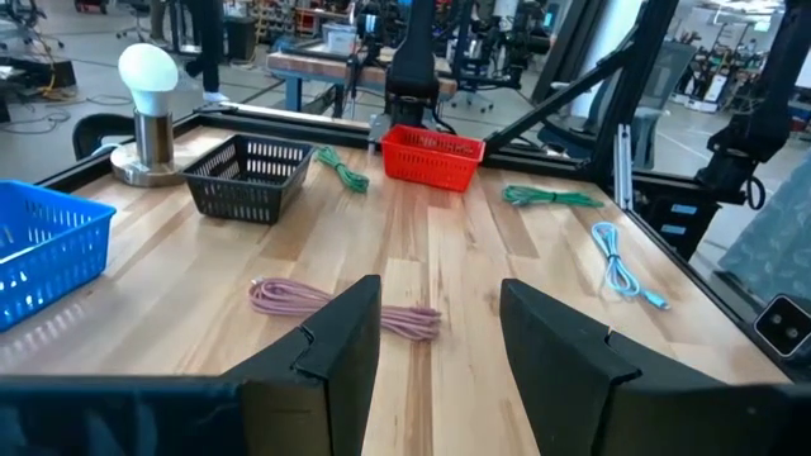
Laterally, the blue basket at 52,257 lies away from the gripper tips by twenty-seven centimetres left.
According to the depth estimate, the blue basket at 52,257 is thirty centimetres from the camera.
